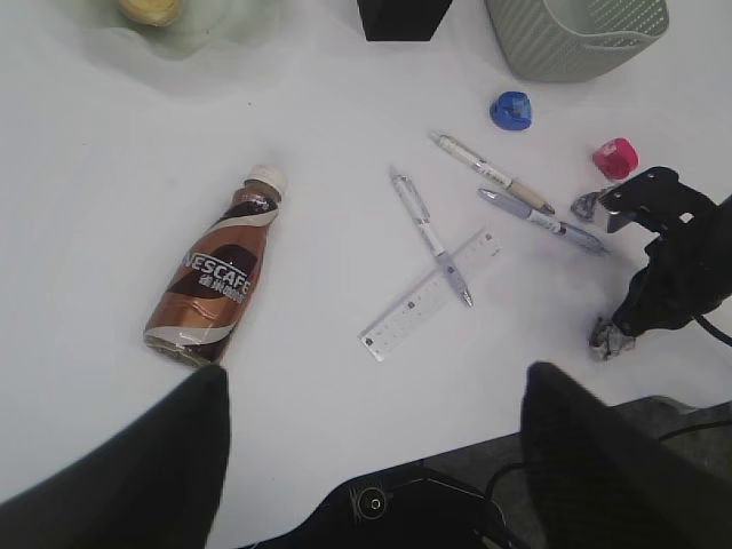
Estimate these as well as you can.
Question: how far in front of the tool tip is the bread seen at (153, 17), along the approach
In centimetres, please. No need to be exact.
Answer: About 40 centimetres along the axis.

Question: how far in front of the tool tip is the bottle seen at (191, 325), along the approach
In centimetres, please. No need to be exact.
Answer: About 24 centimetres along the axis.

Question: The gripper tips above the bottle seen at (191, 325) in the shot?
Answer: No.

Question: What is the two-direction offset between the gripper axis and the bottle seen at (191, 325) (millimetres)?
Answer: Move the gripper 124 millimetres to the left and 110 millimetres down.

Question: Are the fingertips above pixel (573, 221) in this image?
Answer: No.

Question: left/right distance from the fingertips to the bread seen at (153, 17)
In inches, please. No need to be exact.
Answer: About 7 inches to the left.

